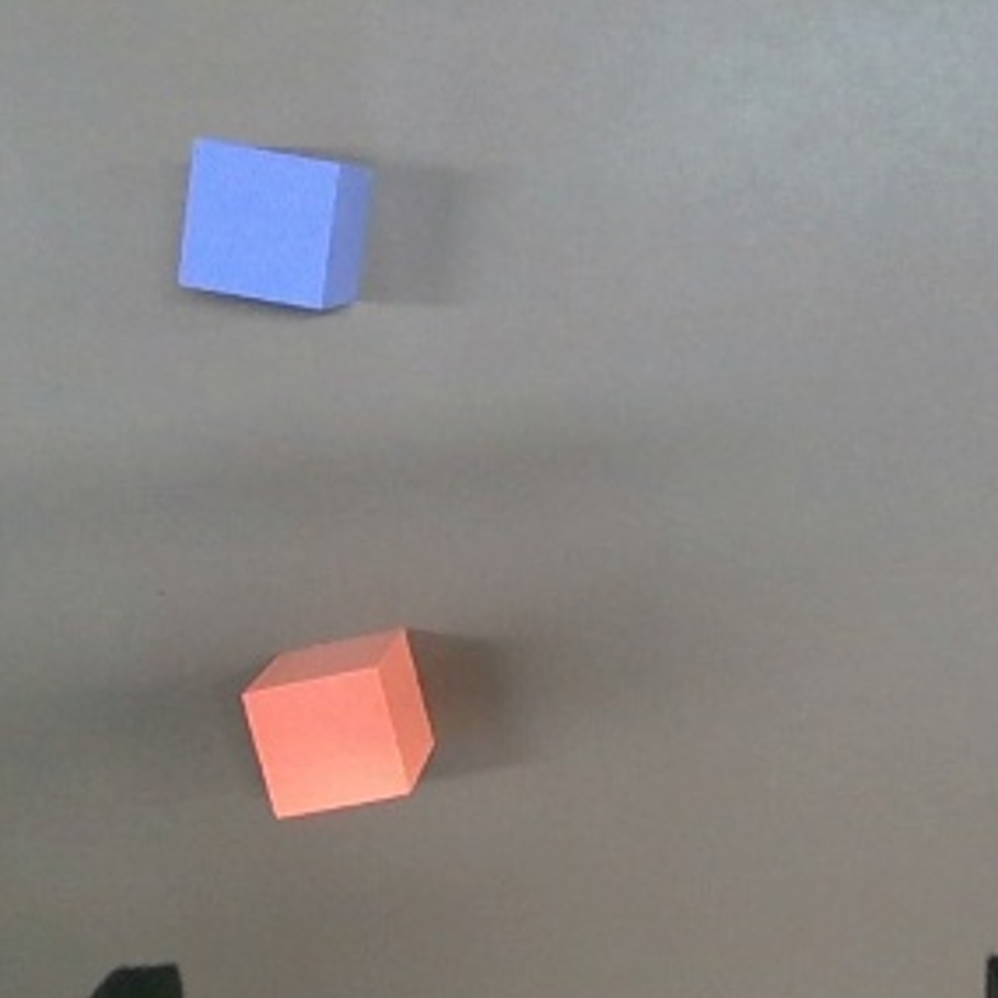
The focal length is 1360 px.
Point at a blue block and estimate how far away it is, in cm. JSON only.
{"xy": [274, 222], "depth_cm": 55.6}
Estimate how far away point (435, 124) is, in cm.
61.2
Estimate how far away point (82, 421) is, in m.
0.643
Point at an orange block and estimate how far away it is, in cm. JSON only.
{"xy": [337, 712], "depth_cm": 59.7}
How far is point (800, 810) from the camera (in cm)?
67.7
